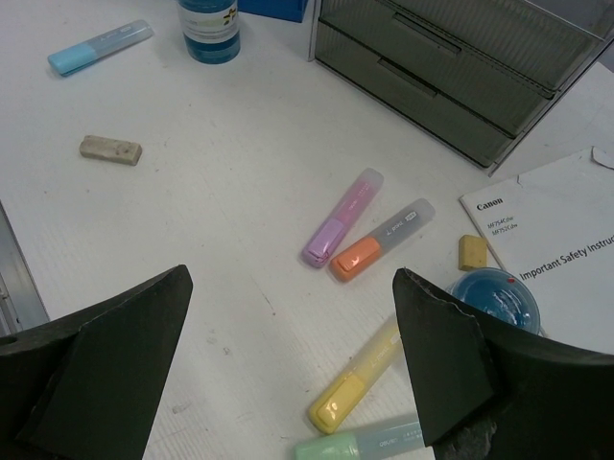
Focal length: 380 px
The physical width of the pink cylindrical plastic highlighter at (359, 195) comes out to 0.9 in.
